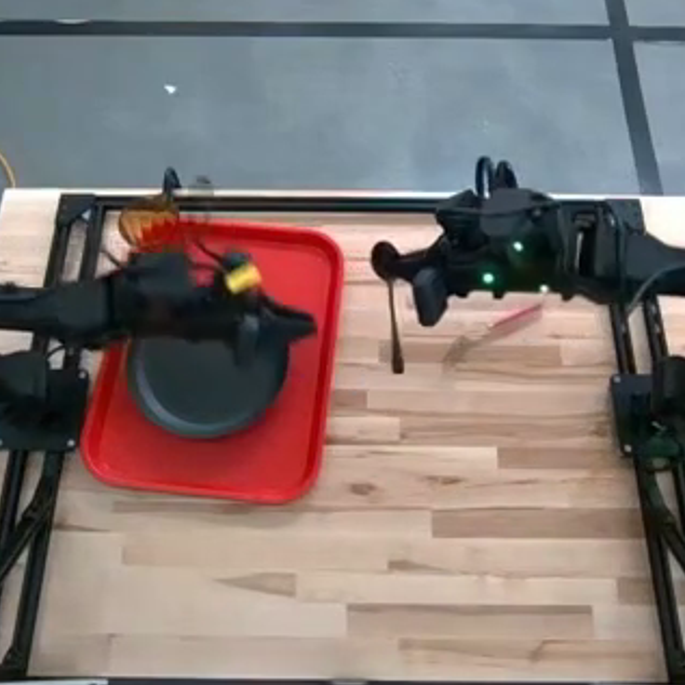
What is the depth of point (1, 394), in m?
0.887
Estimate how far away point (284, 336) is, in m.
0.806
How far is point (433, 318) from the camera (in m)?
0.723
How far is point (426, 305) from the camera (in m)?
0.717
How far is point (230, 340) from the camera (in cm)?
80.2
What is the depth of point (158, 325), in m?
0.778
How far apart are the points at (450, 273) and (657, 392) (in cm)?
36.6
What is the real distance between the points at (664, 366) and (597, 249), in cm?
31.8
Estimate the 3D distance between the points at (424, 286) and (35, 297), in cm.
41.5
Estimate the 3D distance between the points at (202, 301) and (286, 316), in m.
0.114
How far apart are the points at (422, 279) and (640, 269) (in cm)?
21.1
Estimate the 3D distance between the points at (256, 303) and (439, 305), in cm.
23.8
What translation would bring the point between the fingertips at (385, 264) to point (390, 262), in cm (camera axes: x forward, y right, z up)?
-1.2, 0.4, 0.2
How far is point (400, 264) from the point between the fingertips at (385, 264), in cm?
2.9
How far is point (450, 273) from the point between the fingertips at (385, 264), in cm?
9.8
